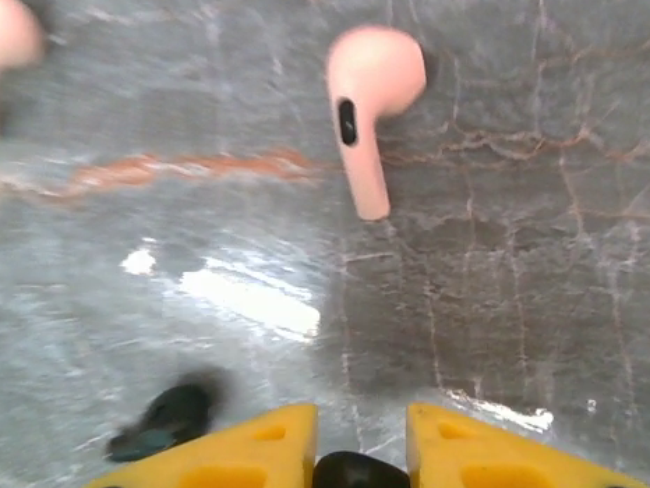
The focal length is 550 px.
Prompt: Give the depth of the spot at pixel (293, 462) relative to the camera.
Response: Approximately 7.1 centimeters.

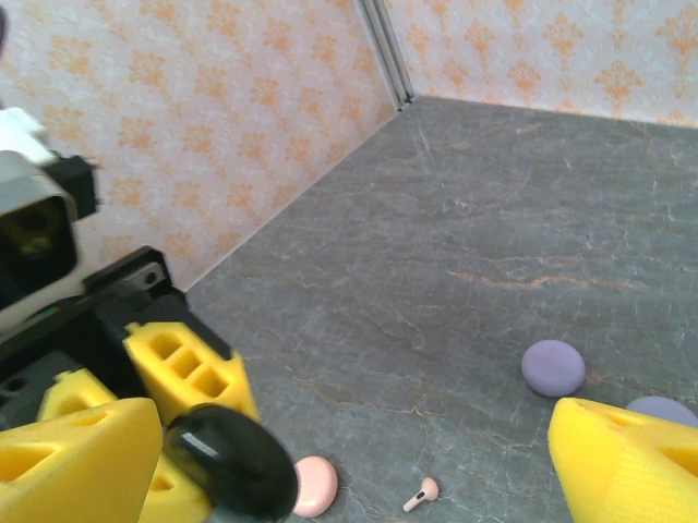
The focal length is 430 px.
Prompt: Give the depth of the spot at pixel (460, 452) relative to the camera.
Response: Approximately 35.5 centimeters.

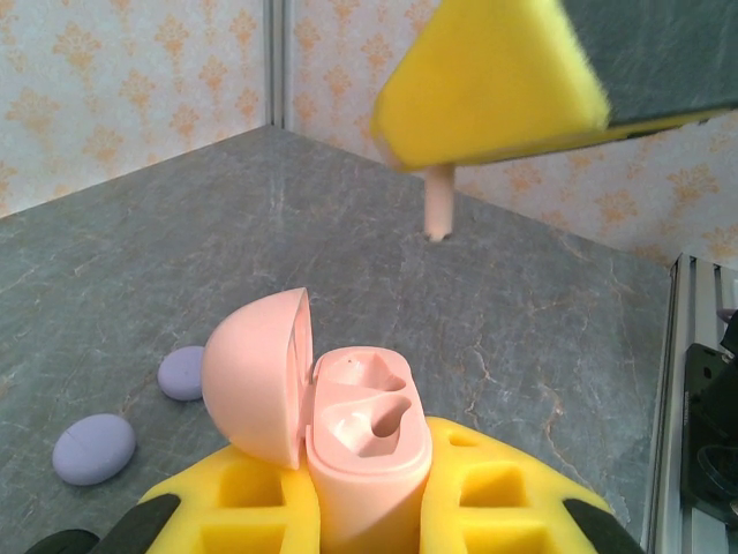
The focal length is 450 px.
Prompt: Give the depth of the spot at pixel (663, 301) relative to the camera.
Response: Approximately 54.1 centimeters.

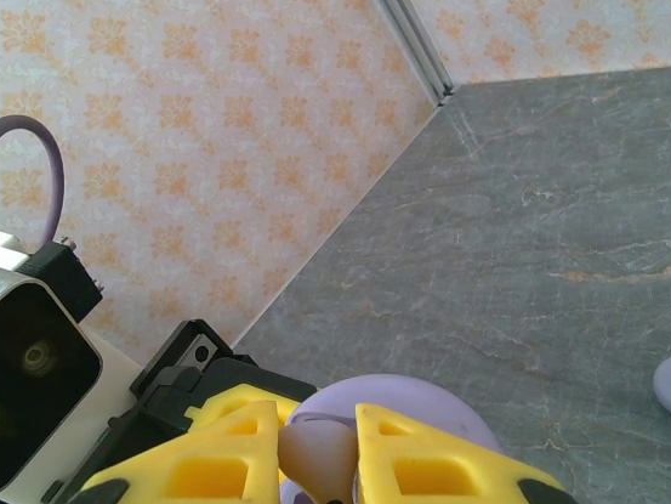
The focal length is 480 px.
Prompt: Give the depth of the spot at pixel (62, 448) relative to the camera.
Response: Approximately 13.8 centimeters.

